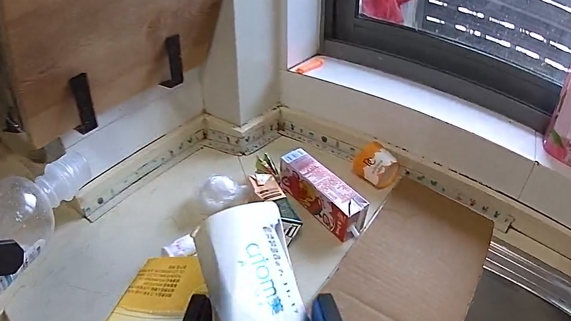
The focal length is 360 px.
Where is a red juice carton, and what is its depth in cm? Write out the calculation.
Pixel: (321, 193)
Edge pixels: (281, 157), (363, 229)
Apparent size = √((363 − 281)² + (229 − 157)²) = 109 px
Physical size ≈ 14.5 cm
Distance from the camera = focal length × physical size ÷ apparent size = 360 × 14.5 ÷ 109 = 47.9 cm
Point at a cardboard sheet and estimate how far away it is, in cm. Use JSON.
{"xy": [406, 276], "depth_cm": 39.9}
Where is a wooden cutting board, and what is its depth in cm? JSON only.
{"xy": [112, 22], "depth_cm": 33.9}
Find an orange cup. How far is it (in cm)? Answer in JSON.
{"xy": [374, 164], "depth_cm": 50.2}
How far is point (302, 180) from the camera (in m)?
0.47
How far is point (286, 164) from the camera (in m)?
0.48
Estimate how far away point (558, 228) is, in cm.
40.2
